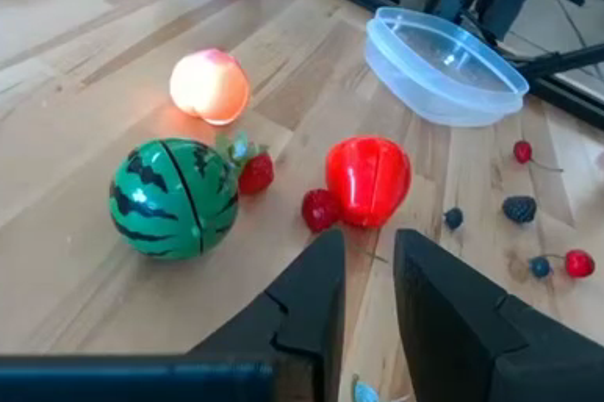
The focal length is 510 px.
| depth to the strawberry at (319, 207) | 31 centimeters |
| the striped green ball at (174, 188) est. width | 6 centimeters |
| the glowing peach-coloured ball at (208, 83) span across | 5 centimeters |
